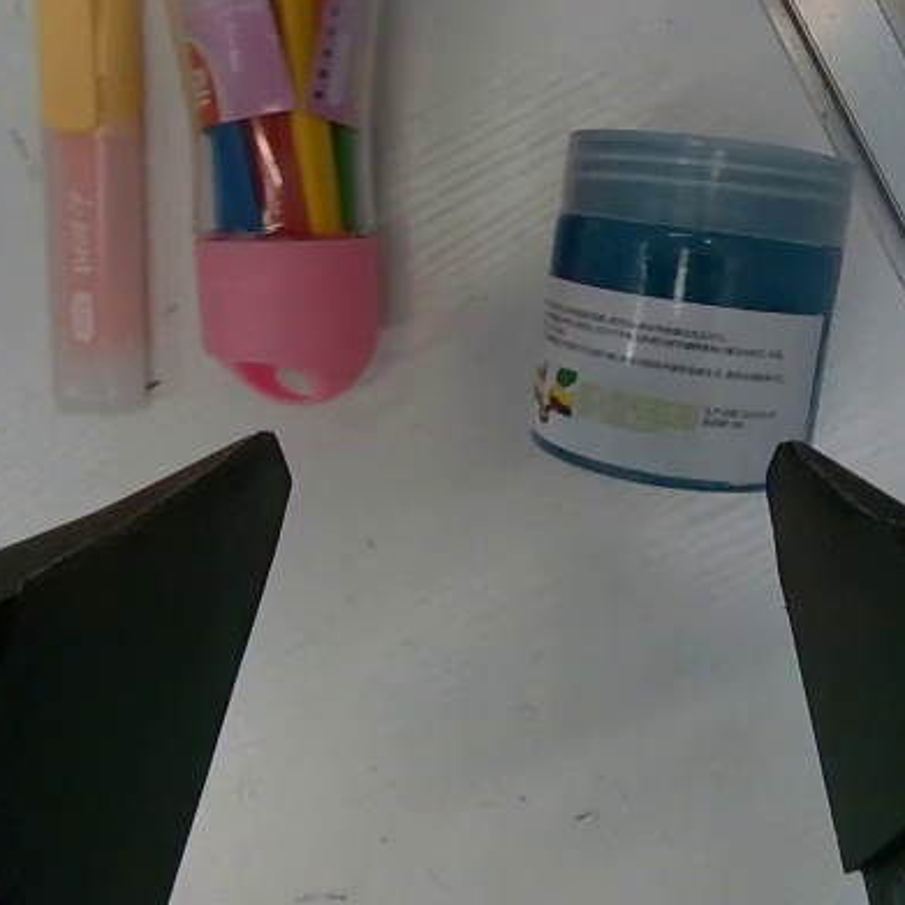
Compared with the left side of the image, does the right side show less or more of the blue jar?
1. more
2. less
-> 1
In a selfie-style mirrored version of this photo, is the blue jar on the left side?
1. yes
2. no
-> 1
